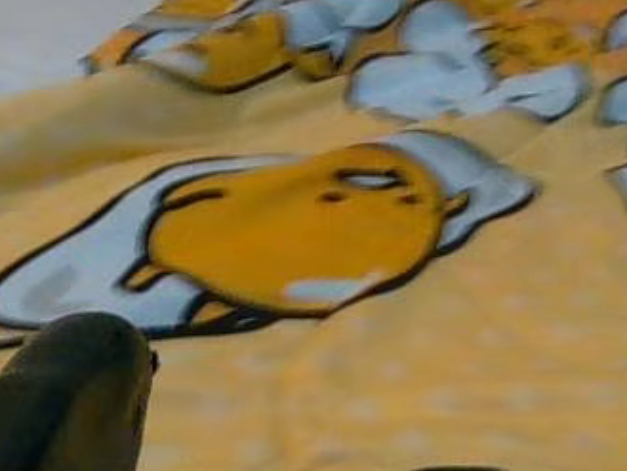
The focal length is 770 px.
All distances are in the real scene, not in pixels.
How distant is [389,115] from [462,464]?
30.7 centimetres

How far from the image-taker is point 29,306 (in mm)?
304

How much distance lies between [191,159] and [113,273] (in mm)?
110

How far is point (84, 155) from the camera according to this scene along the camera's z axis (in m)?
0.392

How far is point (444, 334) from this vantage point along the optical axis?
0.318m

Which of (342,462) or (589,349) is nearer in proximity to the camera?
(342,462)

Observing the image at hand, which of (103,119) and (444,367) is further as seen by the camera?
(103,119)

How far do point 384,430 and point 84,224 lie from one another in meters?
0.166

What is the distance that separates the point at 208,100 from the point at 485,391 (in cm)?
25.1

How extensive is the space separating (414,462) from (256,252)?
0.128 metres

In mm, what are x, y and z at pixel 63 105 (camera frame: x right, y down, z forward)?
(-129, -66, 411)

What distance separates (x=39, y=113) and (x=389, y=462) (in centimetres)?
25.9

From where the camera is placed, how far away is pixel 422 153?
43.1cm

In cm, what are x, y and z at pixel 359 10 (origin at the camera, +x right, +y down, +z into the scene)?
(3.6, -17.5, 61.9)

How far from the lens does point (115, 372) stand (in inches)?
3.49

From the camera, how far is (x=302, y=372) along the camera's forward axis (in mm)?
295

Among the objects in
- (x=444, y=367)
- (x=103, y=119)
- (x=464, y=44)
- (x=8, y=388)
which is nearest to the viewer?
(x=8, y=388)

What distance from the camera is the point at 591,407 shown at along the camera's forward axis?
285 mm

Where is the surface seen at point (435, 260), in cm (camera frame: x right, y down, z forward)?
(5.7, 1.2, 35.9)

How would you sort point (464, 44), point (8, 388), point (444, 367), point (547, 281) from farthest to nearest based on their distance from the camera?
point (464, 44)
point (547, 281)
point (444, 367)
point (8, 388)

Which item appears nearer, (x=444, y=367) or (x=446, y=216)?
(x=444, y=367)

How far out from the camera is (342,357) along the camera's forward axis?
0.303 metres

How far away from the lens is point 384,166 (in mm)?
414
